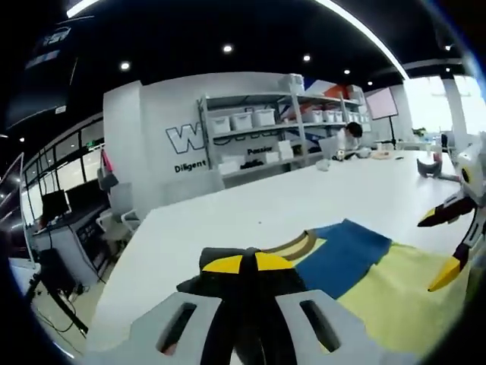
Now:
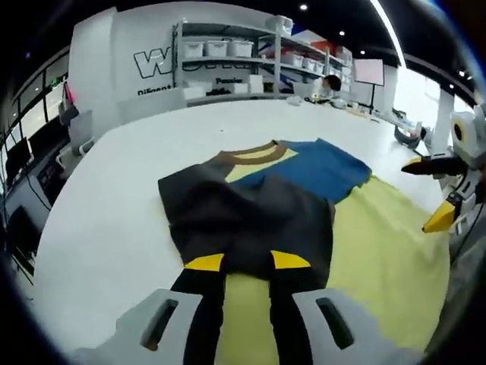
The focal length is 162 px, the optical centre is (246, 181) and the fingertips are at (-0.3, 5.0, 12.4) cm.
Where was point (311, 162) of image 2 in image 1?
[338, 247]
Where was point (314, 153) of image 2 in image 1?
[340, 236]
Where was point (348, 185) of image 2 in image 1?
[368, 263]
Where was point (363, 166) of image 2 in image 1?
[383, 240]
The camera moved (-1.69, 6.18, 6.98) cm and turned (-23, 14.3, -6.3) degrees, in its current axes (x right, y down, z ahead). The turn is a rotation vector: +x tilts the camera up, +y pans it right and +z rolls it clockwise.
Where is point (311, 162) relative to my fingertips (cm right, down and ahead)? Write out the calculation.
Same point in image 1: (338, 247)
Lens distortion: too large to triangulate
Depth by eye ≈ 26.7 cm
Right of the camera ≈ 11.5 cm
Down from the camera ≈ -3.5 cm
From the fingertips = (right, down, depth) - fingertips = (11.5, -3.5, 26.7) - (-0.3, 5.0, 12.4) = (11.8, -8.5, 14.3) cm
Is that point where the fingertips would close? no
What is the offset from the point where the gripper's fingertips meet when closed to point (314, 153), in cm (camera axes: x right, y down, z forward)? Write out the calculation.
Same point in image 1: (340, 236)
Lens distortion: too large to triangulate
Depth by eye ≈ 29.9 cm
Right of the camera ≈ 13.5 cm
Down from the camera ≈ -5.7 cm
From the fingertips = (right, down, depth) - fingertips = (13.5, -5.7, 29.9) - (-0.3, 5.0, 12.4) = (13.8, -10.7, 17.5) cm
Is that point where the fingertips would close? no
